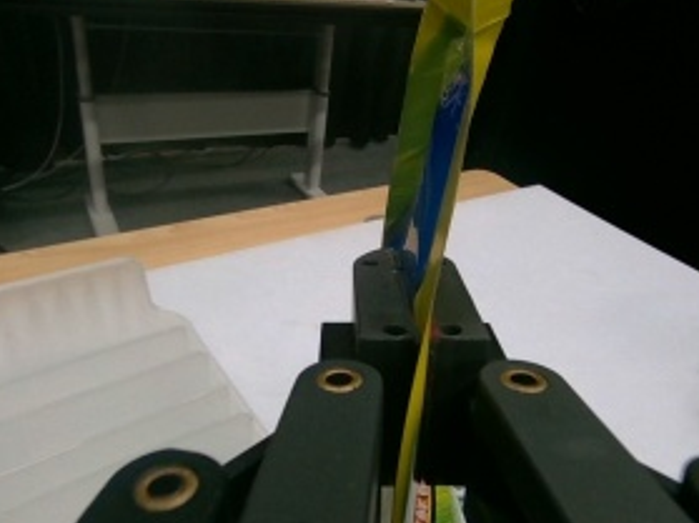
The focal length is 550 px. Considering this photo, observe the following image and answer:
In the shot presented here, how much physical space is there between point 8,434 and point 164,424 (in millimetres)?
70

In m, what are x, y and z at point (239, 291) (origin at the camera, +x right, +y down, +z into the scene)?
(-0.091, 0.025, 0.448)

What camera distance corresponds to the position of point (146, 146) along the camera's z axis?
2.00 meters

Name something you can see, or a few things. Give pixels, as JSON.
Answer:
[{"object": "clear ridged plastic tray", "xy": [41, 376]}]

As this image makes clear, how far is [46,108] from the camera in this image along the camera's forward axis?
1.62 m

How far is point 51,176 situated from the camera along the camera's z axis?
178.7 centimetres

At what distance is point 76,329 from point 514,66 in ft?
4.03

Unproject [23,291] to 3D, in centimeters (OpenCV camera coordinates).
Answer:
(-17.1, 1.6, 28.3)

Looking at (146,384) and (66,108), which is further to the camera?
(66,108)

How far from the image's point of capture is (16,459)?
0.825 feet

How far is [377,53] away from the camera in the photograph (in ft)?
6.94

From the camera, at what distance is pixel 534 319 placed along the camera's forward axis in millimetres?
471

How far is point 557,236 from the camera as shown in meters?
0.61

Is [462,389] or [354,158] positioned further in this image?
[354,158]

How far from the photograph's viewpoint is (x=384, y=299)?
0.09 m

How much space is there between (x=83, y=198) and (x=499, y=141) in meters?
1.29

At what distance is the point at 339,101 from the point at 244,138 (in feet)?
1.33
